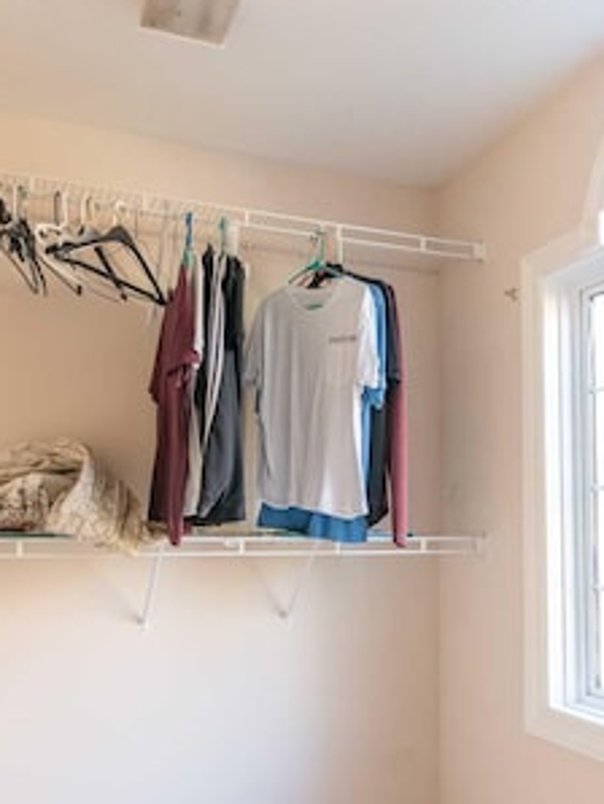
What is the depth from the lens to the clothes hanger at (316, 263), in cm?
246.3
